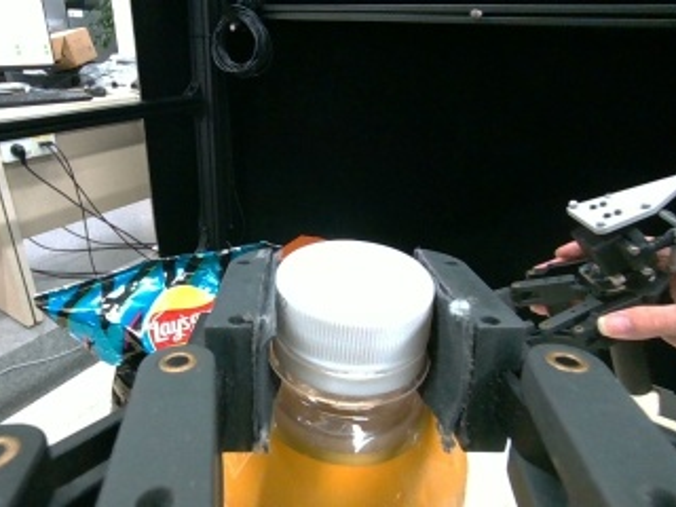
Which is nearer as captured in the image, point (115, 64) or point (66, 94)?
point (66, 94)

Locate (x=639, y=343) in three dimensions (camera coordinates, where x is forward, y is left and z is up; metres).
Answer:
(0.355, -0.223, -0.067)

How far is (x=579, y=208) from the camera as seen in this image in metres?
0.364

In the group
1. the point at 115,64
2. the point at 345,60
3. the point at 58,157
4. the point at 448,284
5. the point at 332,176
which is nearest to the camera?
the point at 448,284

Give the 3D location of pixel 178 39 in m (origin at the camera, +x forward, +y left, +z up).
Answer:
(1.252, 0.448, 0.601)

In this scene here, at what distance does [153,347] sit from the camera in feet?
0.977

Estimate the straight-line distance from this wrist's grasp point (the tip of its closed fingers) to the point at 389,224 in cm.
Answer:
117.0

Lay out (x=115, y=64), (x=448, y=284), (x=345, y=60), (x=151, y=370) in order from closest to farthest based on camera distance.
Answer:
(x=151, y=370), (x=448, y=284), (x=345, y=60), (x=115, y=64)

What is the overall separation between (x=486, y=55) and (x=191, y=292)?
945mm

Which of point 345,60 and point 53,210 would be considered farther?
point 53,210

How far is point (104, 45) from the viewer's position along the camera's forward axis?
9.583 feet

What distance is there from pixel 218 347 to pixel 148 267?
276 millimetres

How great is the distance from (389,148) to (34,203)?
1162 mm

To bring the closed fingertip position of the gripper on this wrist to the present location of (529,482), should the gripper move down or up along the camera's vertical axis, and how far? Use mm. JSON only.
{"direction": "down", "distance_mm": 25}

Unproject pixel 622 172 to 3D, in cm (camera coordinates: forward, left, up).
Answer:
(98.5, -58.5, 16.8)

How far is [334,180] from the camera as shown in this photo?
51.58 inches

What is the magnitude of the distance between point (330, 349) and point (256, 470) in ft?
0.102

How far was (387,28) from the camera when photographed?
110.8 centimetres

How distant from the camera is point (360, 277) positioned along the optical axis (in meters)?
0.086

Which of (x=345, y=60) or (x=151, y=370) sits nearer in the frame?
(x=151, y=370)

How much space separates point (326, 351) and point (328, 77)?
123.4 cm

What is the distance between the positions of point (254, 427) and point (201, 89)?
1.402 m

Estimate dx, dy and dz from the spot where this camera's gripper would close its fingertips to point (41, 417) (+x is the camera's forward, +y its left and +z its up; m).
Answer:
(0.318, 0.296, -0.155)

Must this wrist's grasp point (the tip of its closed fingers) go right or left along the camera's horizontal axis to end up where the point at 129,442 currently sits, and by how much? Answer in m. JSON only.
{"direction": "left", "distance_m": 0.026}

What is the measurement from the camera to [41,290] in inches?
68.83

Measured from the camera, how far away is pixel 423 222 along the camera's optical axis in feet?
4.011

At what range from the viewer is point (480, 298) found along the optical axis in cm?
8.4
